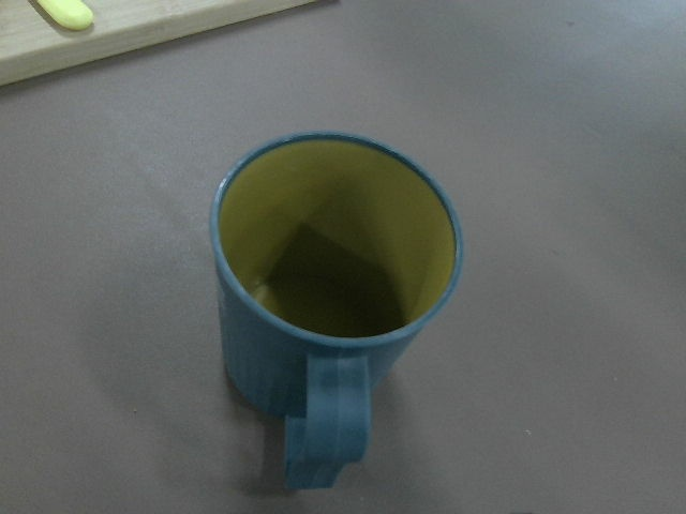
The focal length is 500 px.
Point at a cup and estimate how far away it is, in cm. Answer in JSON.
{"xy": [337, 240], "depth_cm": 22.4}
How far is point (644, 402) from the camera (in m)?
0.255
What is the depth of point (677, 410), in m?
0.256
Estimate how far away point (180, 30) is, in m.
0.337
